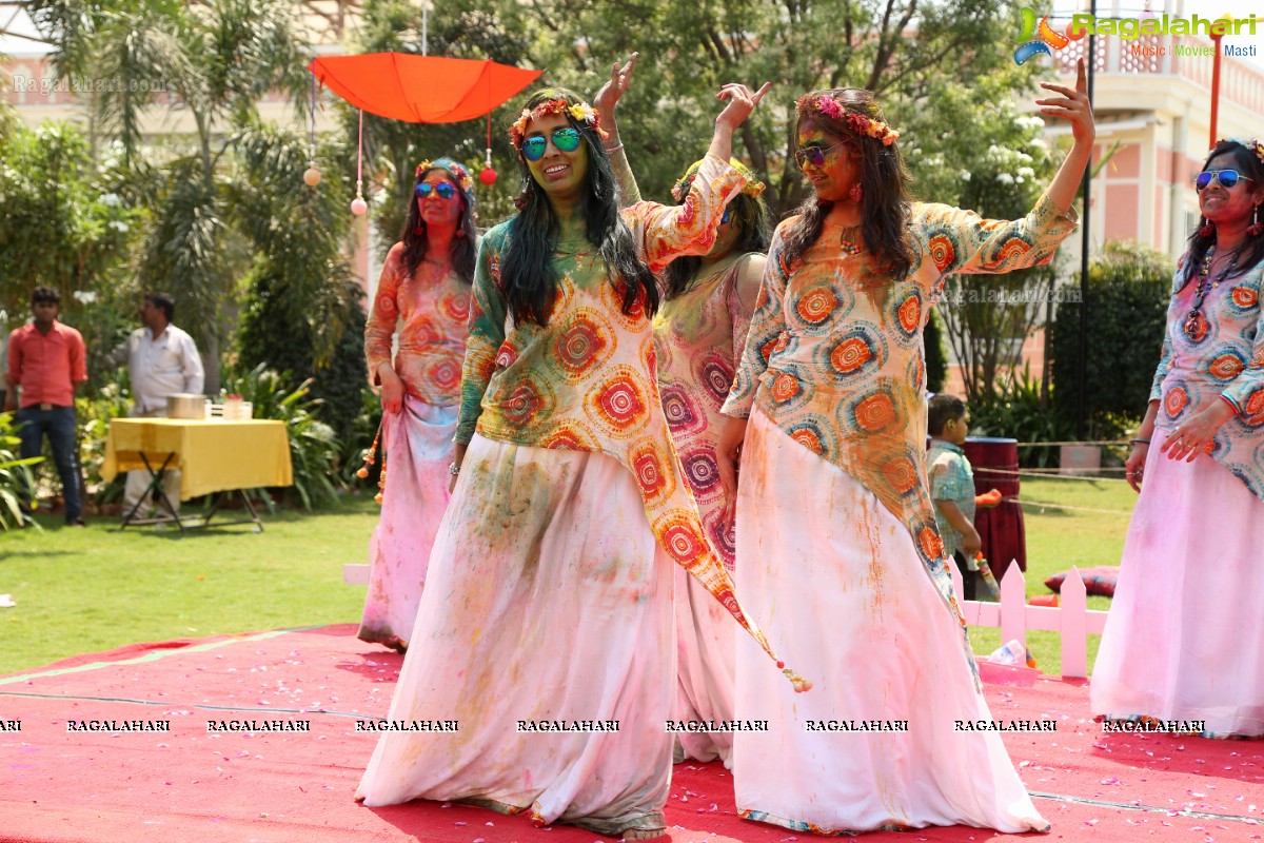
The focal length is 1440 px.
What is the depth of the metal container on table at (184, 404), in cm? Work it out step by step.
Endpoints: (167, 406), (206, 407)
Physical size ≈ 31.7 cm
Size in the image = √((206 − 167)² + (407 − 406)²) = 39 px
Depth = focal length × physical size ÷ size in the image = 1440 × 31.7 ÷ 39 = 1170.5 cm
